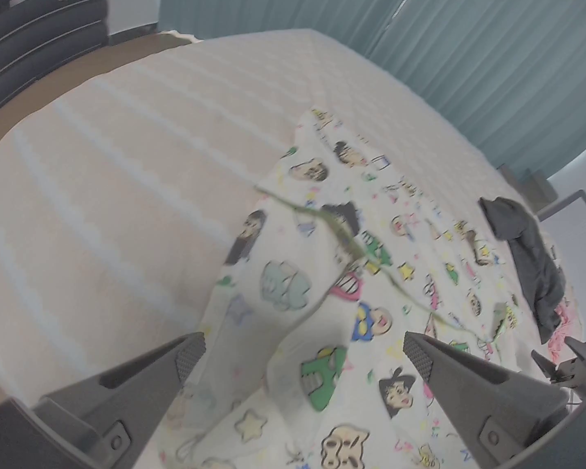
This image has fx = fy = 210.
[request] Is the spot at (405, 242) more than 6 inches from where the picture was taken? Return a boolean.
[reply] True
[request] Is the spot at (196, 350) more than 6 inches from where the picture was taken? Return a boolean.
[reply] False
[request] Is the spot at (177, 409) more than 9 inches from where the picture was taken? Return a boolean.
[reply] False
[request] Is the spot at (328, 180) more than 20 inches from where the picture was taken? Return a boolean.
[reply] False
